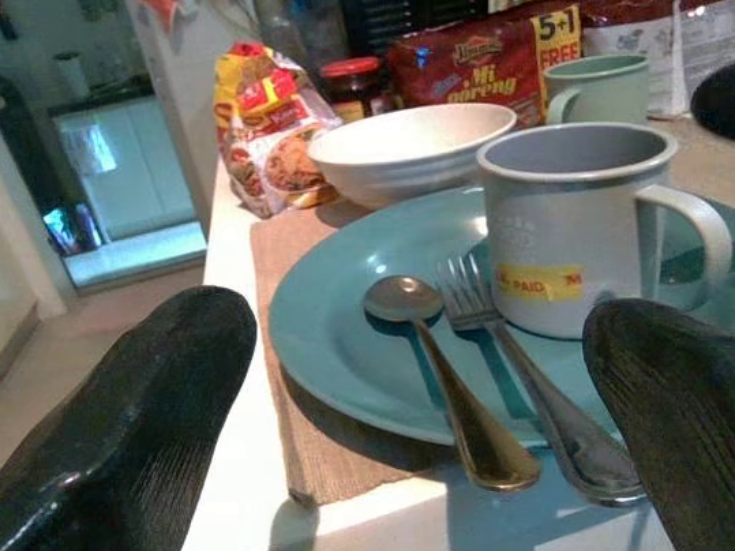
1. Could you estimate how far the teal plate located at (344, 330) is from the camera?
27.1 cm.
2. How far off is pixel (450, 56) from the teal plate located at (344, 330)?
33.4 cm.
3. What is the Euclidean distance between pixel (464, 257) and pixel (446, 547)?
15.9 cm.
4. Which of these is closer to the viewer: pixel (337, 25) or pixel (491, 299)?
Pixel (491, 299).
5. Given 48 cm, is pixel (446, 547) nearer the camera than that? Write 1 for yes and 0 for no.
1
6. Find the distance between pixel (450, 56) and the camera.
50.0 cm.
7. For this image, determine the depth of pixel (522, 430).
17.9 cm.
